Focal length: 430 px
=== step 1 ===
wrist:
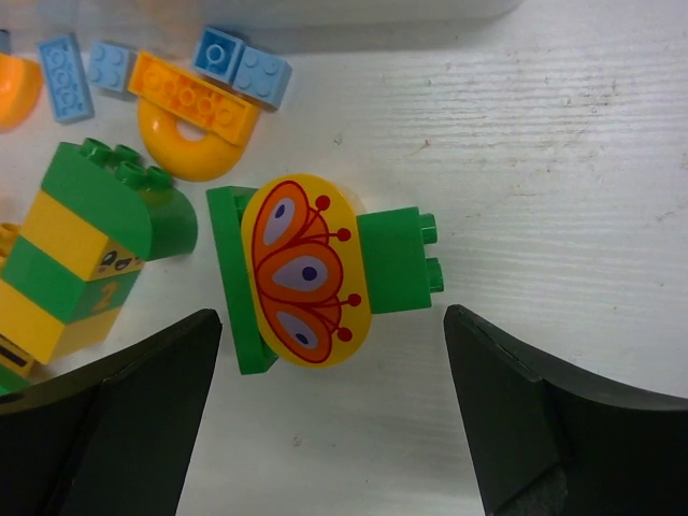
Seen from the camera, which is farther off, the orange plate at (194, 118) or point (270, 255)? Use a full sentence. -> In this photo, of the orange plate at (194, 118) and point (270, 255), the more distant one is the orange plate at (194, 118).
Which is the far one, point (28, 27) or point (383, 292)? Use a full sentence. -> Checking point (28, 27) against point (383, 292), the farther from the camera turns out to be point (28, 27).
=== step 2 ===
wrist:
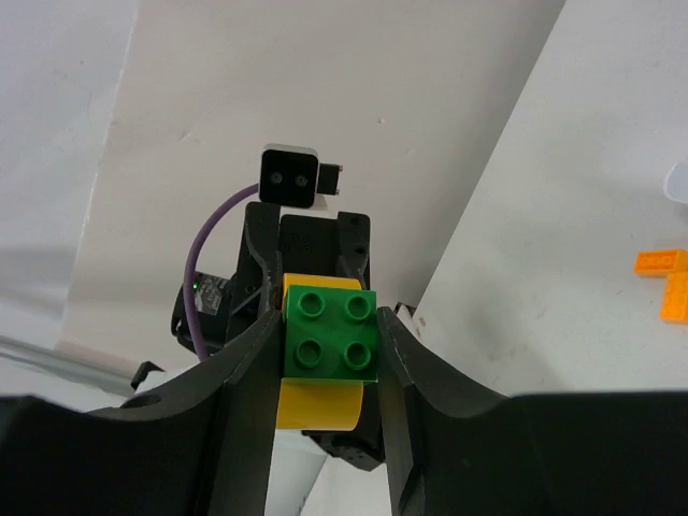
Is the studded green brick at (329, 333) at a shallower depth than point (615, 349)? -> yes
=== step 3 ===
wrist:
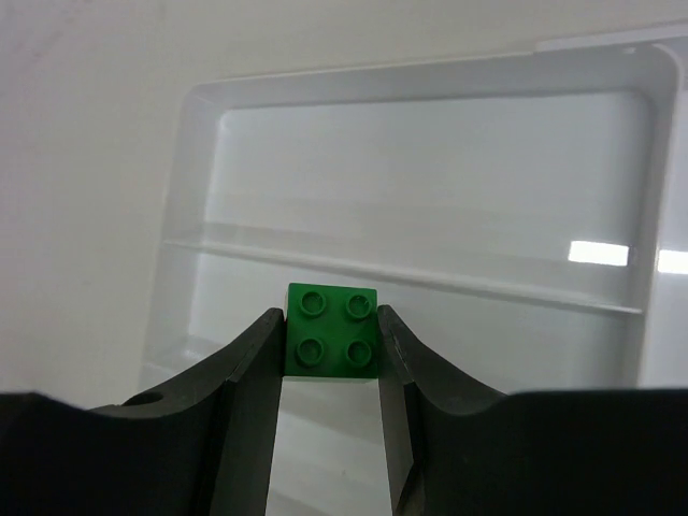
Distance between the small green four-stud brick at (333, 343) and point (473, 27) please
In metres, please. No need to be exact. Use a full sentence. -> In the real scene, the small green four-stud brick at (333, 343) and point (473, 27) are separated by 0.19 m, point to point.
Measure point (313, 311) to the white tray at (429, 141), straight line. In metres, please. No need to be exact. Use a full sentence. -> The distance of point (313, 311) from the white tray at (429, 141) is about 0.13 m.
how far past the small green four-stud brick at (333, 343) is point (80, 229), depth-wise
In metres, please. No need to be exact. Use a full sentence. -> In this image, point (80, 229) is behind the small green four-stud brick at (333, 343) by roughly 0.22 m.
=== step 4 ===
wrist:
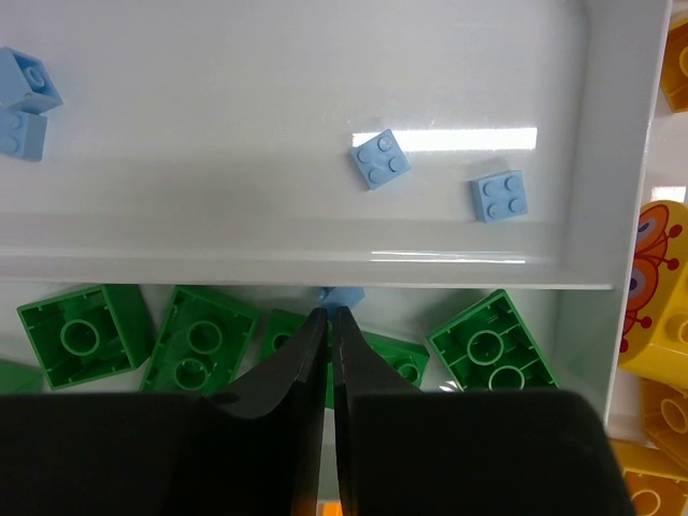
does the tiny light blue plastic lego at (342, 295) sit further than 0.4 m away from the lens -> no
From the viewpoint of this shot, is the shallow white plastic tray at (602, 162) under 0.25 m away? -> yes
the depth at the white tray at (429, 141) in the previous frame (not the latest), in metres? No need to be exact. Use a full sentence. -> The white tray at (429, 141) in the previous frame (not the latest) appears at a camera distance of 0.23 m.
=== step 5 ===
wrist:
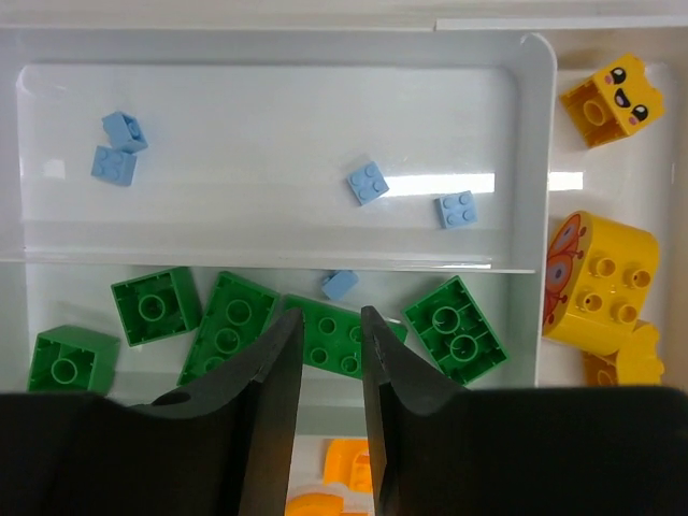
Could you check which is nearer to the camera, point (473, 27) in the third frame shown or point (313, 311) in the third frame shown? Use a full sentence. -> Of point (473, 27) in the third frame shown and point (313, 311) in the third frame shown, the camera is closer to point (313, 311) in the third frame shown.
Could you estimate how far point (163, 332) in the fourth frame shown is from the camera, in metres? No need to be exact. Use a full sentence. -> The estimated depth of point (163, 332) in the fourth frame shown from the camera is 0.15 m.
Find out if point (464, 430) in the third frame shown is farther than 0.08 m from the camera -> no
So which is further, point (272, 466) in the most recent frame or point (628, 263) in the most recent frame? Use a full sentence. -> Measured from the camera, the farther of point (272, 466) in the most recent frame and point (628, 263) in the most recent frame is point (628, 263) in the most recent frame.
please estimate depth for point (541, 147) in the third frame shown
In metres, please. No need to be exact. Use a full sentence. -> Point (541, 147) in the third frame shown is at a depth of 0.21 m.
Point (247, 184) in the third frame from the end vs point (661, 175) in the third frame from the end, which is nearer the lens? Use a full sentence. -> Of point (247, 184) in the third frame from the end and point (661, 175) in the third frame from the end, the shallower in depth is point (661, 175) in the third frame from the end.
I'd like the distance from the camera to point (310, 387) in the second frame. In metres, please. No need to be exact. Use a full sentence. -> From where the picture was taken, point (310, 387) in the second frame is about 0.16 m away.
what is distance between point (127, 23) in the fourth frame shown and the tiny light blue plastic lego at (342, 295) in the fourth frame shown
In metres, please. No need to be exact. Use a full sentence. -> distance from point (127, 23) in the fourth frame shown to the tiny light blue plastic lego at (342, 295) in the fourth frame shown is roughly 0.12 m
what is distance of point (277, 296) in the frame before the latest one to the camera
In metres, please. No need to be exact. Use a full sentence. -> Along the camera's viewing axis, point (277, 296) in the frame before the latest one is 0.17 m out.
